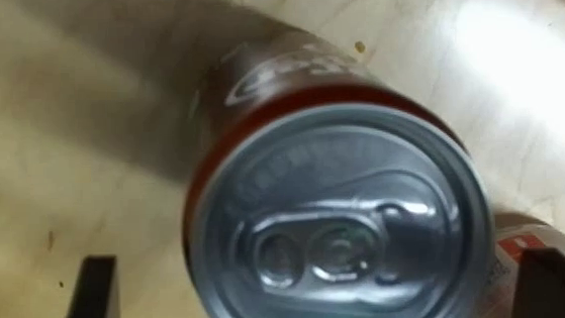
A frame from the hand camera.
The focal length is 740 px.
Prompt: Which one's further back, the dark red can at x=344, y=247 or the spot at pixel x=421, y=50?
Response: the spot at pixel x=421, y=50

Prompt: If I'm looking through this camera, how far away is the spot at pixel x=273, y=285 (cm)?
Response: around 13.9 cm

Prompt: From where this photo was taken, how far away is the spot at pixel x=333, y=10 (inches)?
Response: around 9.0 in

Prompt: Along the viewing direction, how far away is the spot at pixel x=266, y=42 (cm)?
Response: around 22.1 cm

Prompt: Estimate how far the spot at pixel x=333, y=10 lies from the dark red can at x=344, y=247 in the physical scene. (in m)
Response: around 0.109 m

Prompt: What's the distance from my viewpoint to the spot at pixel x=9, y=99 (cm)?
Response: around 22.6 cm

